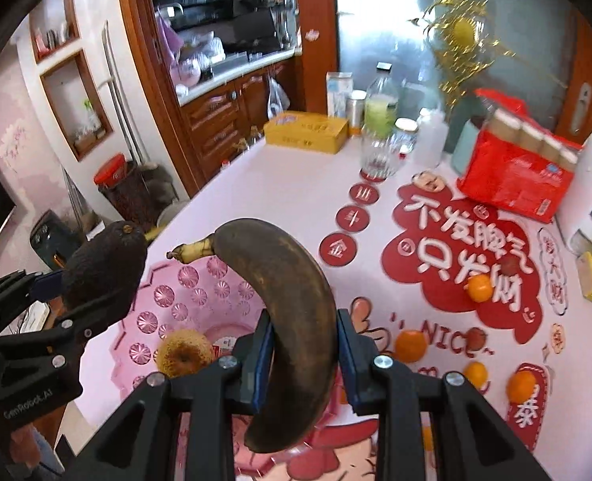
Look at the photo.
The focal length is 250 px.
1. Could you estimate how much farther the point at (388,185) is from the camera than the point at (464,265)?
Approx. 12.6cm
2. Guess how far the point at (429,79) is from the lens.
Approx. 44.1cm
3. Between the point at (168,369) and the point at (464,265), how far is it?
Approx. 43.0cm
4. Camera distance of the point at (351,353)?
Approx. 8.2cm
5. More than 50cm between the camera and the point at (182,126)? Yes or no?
Yes
